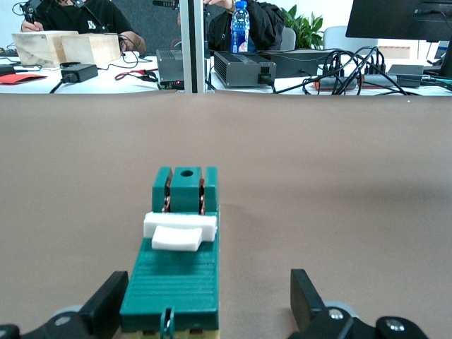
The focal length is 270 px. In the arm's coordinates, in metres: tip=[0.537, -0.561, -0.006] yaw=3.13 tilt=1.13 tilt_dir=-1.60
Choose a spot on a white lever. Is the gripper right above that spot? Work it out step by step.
White lever: at (180, 232)
Going straight down, the gripper lands at: (211, 275)
Error right in the picture ≈ -0.014 m
Error up in the picture ≈ -0.007 m (measured parallel to the ground, though from here the point appears above the landing spot)
Picture right, in the arm's axes = (cos(yaw), sin(yaw)) = (cos(3.13), sin(3.13)) = (-1.000, 0.012)
Picture up, in the arm's axes = (-sin(yaw), cos(yaw)) = (-0.012, -1.000)
Move = error right * picture right + error up * picture up = -0.014 * (-1.000, 0.012) + (-0.007) * (-0.012, -1.000) = (0.014, 0.007) m
New position = tip + move = (0.537, -0.561) + (0.014, 0.007) = (0.551, -0.554) m
Distance to move = sqrt(0.014^2 + 0.007^2) = 0.016 m
Lined up (within 0.02 m)? 0.016 < 0.02, so yes
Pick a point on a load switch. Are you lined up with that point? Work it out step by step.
Load switch: at (177, 275)
Going straight down, the gripper lands at: (211, 275)
Error right in the picture ≈ -0.014 m
Error up in the picture ≈ -0.023 m
Picture right, in the arm's axes = (cos(yaw), sin(yaw)) = (cos(3.13), sin(3.13)) = (-1.000, 0.012)
Picture up, in the arm's axes = (-sin(yaw), cos(yaw)) = (-0.012, -1.000)
Move = error right * picture right + error up * picture up = -0.014 * (-1.000, 0.012) + (-0.023) * (-0.012, -1.000) = (0.014, 0.023) m
New position = tip + move = (0.537, -0.561) + (0.014, 0.023) = (0.551, -0.538) m
Distance to move = sqrt(0.014^2 + 0.023^2) = 0.027 m
Lined up (within 0.02 m)? 0.027 >= 0.02, so no
